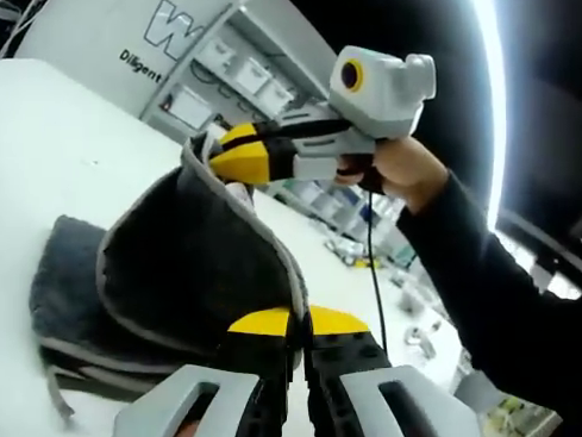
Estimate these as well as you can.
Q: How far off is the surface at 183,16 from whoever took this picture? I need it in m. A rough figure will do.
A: 1.7 m
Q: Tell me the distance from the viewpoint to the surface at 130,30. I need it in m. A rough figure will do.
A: 1.5 m
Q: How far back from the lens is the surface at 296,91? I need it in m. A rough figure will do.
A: 2.9 m
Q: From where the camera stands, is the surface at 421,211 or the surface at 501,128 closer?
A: the surface at 421,211
